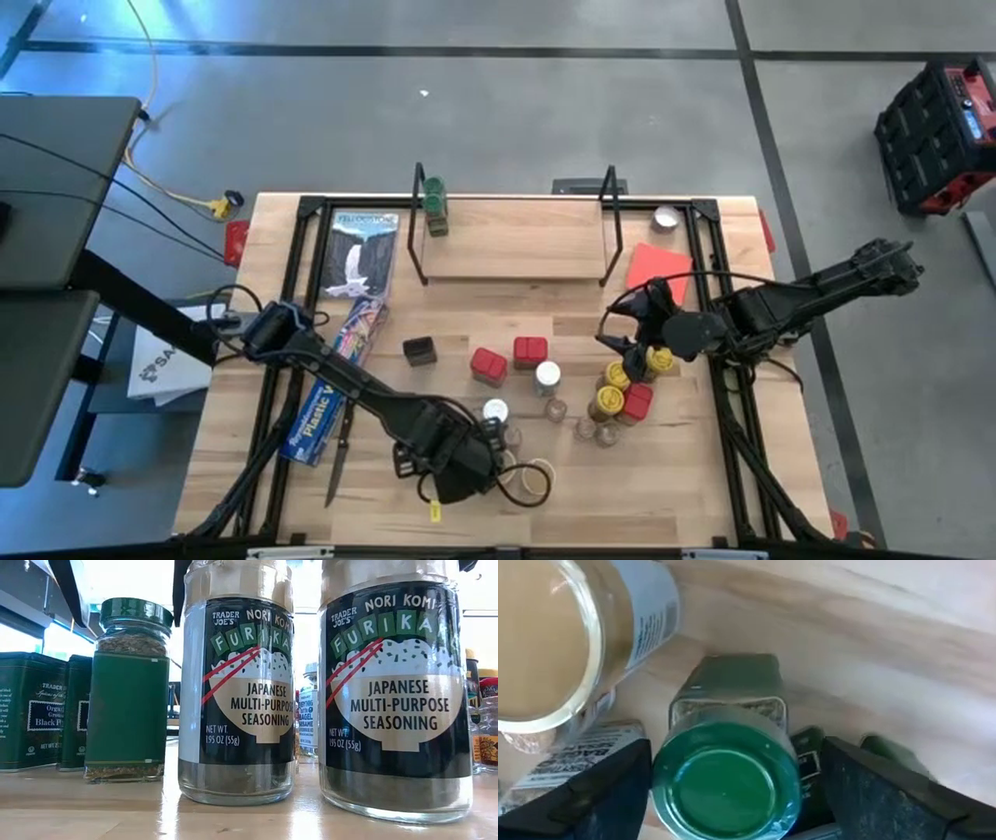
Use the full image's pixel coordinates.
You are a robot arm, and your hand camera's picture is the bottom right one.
[request] Could you tell me how far to the left or right the green-lidded jar seen at (726, 781) is from the fingers?
[reply] 5 mm to the left
[request] Which side of the fingers is the tan-lidded jar seen at (500, 623) on, and how far over?
[reply] 64 mm to the left
[request] depth from camera for the green-lidded jar seen at (726, 781)
[reply] 92 mm
